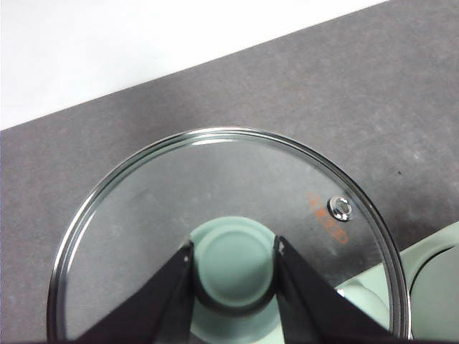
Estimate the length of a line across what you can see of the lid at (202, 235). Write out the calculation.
True size ≈ 15.2 cm
Opposite edges: (65, 235), (389, 235)
Size in the image = 389 − 65 = 324 px
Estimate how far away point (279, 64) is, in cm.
52.5
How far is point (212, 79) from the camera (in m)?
0.508
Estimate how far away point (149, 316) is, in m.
0.075
